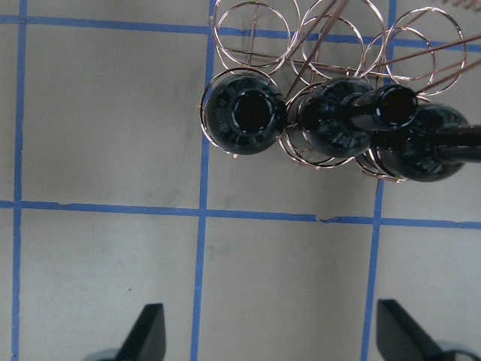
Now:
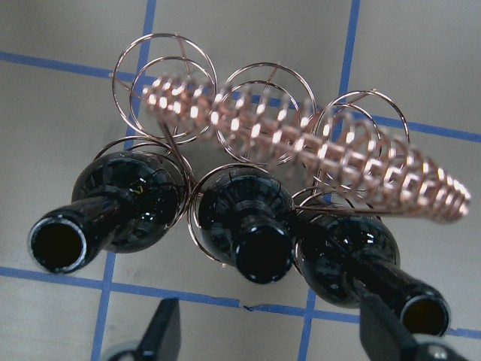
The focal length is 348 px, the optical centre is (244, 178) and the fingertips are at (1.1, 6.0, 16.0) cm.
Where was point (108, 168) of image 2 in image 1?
[229, 88]
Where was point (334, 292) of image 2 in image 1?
[418, 168]
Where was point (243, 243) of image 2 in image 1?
[384, 104]
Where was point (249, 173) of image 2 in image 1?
[339, 80]
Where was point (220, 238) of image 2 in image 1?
[327, 134]
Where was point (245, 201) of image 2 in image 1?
[346, 97]
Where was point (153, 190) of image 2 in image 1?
[270, 99]
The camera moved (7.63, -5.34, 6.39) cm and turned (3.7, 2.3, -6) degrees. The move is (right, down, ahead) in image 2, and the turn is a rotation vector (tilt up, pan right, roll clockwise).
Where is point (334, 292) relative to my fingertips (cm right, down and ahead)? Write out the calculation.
Match in image 1: (418, 168)
Lens distortion: small
Corrected for the turn = (418, 168) rotated by (-3.7, -2.3, 6) degrees = (400, 208)
Shift in y = 208 - 292 = -84 px
Pixels from centre = 208 - 178 = 30 px
Depth = (focal length · move down - pixels from centre · move ahead) / shift = (348 · (-5.34) - 30 · 6.39) / (-84) = (-1858.32 - 191.7) / (-84) = -2050.02 / (-84) = 24.4 cm
Right of the camera = (x - centre x) · depth / focal length = (334 - 244) · 24.4 / 348 = 6.3 cm
Down from the camera = (y - centre y) · depth / focal length = (292 - 178) · 24.4 / 348 = 8.0 cm
From the fingertips = (right, down, depth) - fingertips = (6.3, 8.0, 24.4) - (1.1, 6.0, 16.0) = (5.2, 2.0, 8.4) cm
Between the fingers? no
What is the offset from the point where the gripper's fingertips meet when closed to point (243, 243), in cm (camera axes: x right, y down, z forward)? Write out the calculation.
Match in image 1: (384, 104)
Lens distortion: small
Corrected for the turn = (384, 104) rotated by (-3.7, -2.3, 6) degrees = (372, 142)
Shift in x = 372 - 243 = 129 px
Pixels from centre = 372 - 244 = 128 px
Depth = (focal length · move right - pixels from centre · move ahead) / shift = (348 · 7.63 - 128 · 6.39) / 129 = (2655.24 - 817.92) / 129 = 1837.32 / 129 = 14.2 cm
Right of the camera = (x - centre x) · depth / focal length = (243 - 244) · 14.2 / 348 = 0.0 cm
Down from the camera = (y - centre y) · depth / focal length = (243 - 178) · 14.2 / 348 = 2.7 cm
From the fingertips = (right, down, depth) - fingertips = (0.0, 2.7, 14.2) - (1.1, 6.0, 16.0) = (-1.1, -3.3, -1.8) cm
Between the fingers? no
